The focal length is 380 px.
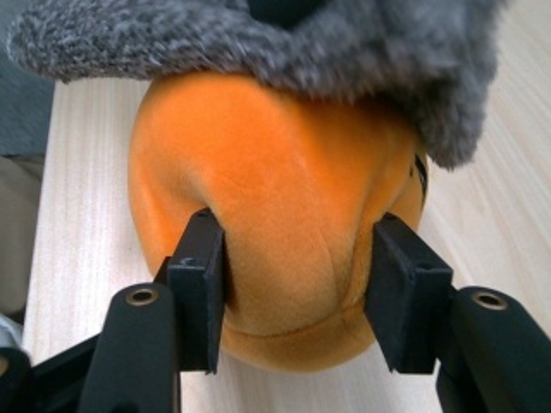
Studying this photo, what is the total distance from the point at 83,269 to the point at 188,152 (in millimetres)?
127

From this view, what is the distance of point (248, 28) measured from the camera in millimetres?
77

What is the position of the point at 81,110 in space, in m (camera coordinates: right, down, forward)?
(-0.123, -0.061, 0.231)

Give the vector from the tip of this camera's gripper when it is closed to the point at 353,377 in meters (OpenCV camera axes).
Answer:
(0.034, 0.074, 0.064)

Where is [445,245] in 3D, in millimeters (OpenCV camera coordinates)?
(99, 23, 225)

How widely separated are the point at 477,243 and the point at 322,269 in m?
0.182

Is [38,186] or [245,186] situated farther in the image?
[38,186]

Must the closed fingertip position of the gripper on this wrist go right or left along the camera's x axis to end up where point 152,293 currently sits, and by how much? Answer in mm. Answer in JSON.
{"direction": "left", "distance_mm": 25}

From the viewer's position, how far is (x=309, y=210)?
83 millimetres

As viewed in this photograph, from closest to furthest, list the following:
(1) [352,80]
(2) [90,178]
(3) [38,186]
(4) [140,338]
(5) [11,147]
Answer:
(4) [140,338] → (1) [352,80] → (2) [90,178] → (3) [38,186] → (5) [11,147]

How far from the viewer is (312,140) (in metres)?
0.083

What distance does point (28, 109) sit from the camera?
40.73 inches

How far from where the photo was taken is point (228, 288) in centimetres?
8.9

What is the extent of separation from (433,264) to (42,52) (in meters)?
0.133

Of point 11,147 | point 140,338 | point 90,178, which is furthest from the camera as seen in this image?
point 11,147

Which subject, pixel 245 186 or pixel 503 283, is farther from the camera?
pixel 503 283

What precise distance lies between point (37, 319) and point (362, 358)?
6.03 inches

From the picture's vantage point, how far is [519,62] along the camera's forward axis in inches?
13.38

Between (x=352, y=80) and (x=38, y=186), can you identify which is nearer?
(x=352, y=80)

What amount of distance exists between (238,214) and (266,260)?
12 millimetres

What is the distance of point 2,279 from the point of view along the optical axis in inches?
9.65

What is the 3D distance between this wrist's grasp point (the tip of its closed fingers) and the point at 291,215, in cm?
3.0

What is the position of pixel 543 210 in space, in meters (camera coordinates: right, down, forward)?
(0.174, 0.003, 0.252)

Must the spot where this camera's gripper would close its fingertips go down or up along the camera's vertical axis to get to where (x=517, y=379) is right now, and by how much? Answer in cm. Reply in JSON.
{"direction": "down", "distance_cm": 1.7}

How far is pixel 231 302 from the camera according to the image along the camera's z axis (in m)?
0.090

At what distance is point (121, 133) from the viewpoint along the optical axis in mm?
227

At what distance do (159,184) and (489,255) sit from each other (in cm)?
20.6
